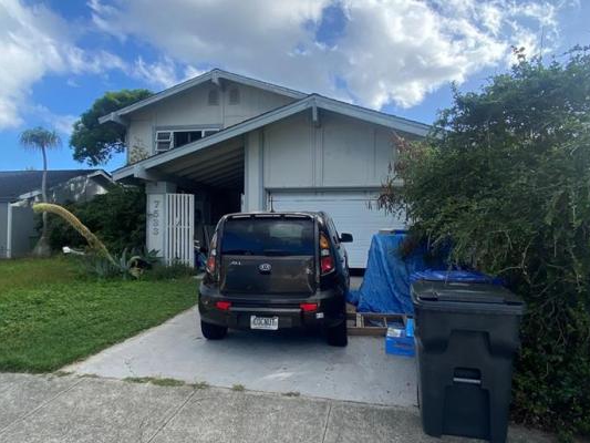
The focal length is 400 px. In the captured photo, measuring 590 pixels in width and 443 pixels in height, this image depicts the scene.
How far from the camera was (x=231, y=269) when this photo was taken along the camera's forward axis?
4750mm

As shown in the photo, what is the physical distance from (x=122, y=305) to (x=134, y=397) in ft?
12.2

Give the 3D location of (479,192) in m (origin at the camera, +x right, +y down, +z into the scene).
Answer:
(2.03, -0.32, 4.48)

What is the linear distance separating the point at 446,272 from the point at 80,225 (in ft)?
29.2

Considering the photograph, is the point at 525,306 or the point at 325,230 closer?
the point at 525,306

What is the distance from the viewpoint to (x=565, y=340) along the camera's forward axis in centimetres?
324

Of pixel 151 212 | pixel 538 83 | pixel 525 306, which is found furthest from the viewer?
pixel 151 212

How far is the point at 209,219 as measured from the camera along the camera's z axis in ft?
49.2

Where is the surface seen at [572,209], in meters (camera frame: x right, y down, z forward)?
(2.09, -0.09, 3.09)

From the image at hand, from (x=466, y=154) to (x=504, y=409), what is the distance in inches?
117

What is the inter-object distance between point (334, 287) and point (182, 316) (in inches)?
119

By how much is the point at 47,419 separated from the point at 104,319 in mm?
2906

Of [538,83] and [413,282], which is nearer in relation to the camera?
[413,282]

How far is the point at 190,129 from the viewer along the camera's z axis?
48.7 ft

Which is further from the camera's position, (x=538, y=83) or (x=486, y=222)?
(x=538, y=83)

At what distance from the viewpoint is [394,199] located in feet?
24.9

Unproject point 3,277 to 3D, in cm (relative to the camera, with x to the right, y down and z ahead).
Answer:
(-757, 145, 1006)

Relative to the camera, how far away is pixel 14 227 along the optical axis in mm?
16627

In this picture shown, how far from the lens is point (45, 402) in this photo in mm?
3590

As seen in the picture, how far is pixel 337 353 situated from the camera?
4.89 m

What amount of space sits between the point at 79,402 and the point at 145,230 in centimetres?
947

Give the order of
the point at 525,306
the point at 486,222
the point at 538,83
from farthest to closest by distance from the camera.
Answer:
the point at 538,83, the point at 486,222, the point at 525,306

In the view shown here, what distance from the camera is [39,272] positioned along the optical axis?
35.7 feet
